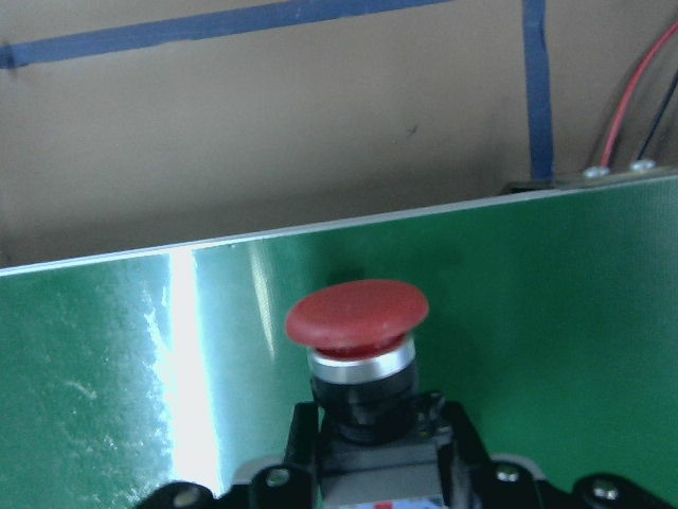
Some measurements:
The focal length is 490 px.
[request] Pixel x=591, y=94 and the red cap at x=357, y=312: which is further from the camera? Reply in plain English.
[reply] Looks like pixel x=591, y=94.
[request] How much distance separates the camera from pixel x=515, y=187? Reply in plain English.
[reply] Close to 219 millimeters.
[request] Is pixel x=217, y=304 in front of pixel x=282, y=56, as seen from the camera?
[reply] yes
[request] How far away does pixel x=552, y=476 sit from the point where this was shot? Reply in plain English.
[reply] It's 169 millimeters away.
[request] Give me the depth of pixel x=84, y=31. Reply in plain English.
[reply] Estimated at 224 millimeters.
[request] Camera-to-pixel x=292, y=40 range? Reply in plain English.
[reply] Roughly 220 millimeters.
